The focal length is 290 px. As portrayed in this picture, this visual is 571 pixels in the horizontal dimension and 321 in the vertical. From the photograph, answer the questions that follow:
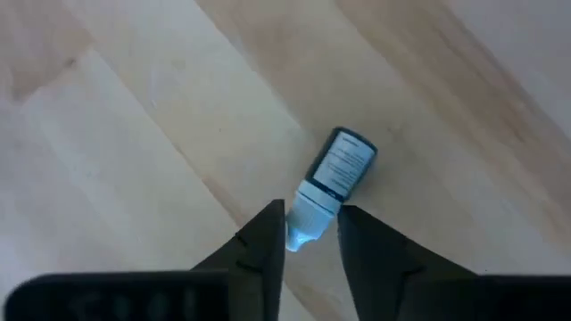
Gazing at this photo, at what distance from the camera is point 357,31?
0.126 meters

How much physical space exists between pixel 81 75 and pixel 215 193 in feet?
0.262

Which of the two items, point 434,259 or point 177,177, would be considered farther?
point 177,177

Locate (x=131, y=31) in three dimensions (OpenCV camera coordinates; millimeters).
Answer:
(-70, -59, 128)

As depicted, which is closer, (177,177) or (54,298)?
(54,298)

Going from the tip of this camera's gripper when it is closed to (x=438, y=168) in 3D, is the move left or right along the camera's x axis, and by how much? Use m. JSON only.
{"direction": "right", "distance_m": 0.054}

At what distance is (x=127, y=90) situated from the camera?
0.126 metres

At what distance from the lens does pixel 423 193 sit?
0.399ft

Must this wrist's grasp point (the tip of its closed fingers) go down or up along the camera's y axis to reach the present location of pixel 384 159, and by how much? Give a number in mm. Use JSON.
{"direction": "up", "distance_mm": 21}

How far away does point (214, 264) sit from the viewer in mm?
60

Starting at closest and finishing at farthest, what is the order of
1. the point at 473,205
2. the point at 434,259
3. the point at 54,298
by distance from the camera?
the point at 54,298 → the point at 434,259 → the point at 473,205

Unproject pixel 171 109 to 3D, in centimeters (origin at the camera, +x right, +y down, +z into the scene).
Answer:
(-5.1, -2.4, 12.5)

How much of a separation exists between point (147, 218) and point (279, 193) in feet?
0.188

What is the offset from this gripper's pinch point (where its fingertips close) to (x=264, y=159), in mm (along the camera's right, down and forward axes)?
(-20, -21, 14)

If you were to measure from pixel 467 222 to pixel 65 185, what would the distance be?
0.173 metres

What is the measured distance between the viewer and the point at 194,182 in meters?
0.123

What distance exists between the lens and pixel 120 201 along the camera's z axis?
123 mm

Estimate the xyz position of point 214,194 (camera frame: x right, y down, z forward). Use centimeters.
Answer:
(-3.1, 1.3, 12.3)

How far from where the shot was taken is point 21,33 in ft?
0.420

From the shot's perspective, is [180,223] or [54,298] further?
[180,223]

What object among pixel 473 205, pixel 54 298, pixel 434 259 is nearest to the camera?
pixel 54 298

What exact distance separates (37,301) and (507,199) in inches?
5.92

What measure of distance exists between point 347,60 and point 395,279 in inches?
3.72

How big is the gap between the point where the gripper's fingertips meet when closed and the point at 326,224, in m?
0.006

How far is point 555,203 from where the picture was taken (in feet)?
0.395

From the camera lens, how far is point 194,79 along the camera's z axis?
0.126 m

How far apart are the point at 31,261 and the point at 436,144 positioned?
7.10 inches
